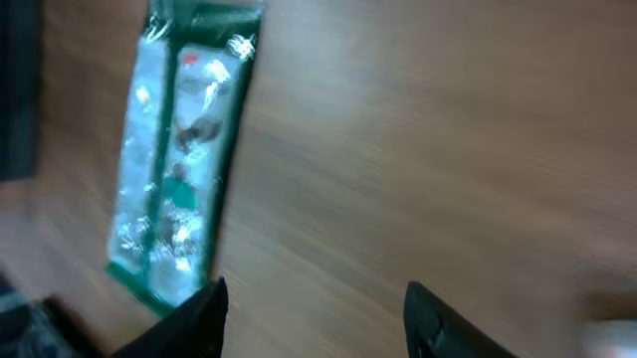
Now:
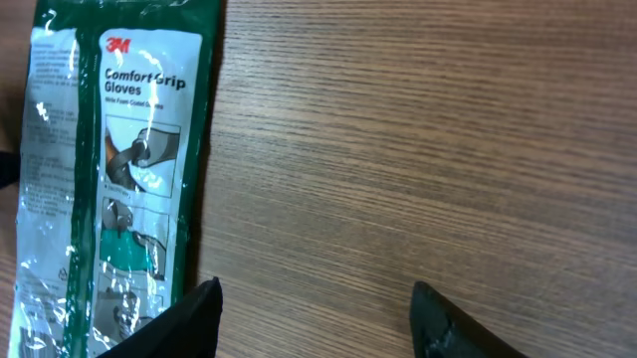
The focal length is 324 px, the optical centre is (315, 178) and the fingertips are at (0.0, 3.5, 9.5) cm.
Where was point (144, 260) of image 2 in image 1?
[191, 201]
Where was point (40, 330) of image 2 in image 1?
[127, 235]
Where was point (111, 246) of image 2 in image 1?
[173, 189]
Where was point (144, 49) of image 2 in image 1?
[204, 65]
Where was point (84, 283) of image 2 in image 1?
[155, 209]
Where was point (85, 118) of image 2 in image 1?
[165, 104]
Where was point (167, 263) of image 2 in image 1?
[204, 206]
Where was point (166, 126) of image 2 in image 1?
[212, 119]
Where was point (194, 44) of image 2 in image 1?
[234, 66]
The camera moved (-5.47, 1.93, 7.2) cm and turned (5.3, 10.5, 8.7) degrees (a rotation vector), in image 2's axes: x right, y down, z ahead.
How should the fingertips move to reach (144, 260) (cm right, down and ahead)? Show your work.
Same point in image 1: (191, 201)
Lens distortion: small
With the camera's turn undone = (191, 201) rotated by (-5.3, -10.5, -8.7) degrees = (123, 260)
Parallax in x = 123 - 144 = -21 px
Pixels from centre = 123 - 315 = -192 px
Depth = (focal length * move right - pixels from centre * move ahead) / parallax = (324 * (-5.47) - (-192) * 7.2) / (-21) = (-1772.28 - (-1382.4)) / (-21) = -389.88 / (-21) = 18.6 cm
Right of the camera = (x - centre x) * depth / focal length = (144 - 315) * 18.6 / 324 = -9.8 cm
Down from the camera = (y - centre y) * depth / focal length = (260 - 178) * 18.6 / 324 = 4.7 cm
Offset = (right, down, depth) - fingertips = (-9.8, 4.7, 18.6) - (0.0, 3.5, 9.5) = (-9.8, 1.2, 9.1) cm
Between the fingers? no
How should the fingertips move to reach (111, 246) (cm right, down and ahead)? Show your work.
Same point in image 1: (173, 189)
Lens distortion: small, but the parallax is too slight for a reliable depth
Estimated depth ~ 18.6 cm
Right of the camera = (x - centre x) * depth / focal length = (111 - 315) * 18.6 / 324 = -11.7 cm
Down from the camera = (y - centre y) * depth / focal length = (246 - 178) * 18.6 / 324 = 3.9 cm
Offset = (right, down, depth) - fingertips = (-11.7, 3.9, 18.6) - (0.0, 3.5, 9.5) = (-11.7, 0.4, 9.1) cm
Between the fingers? no
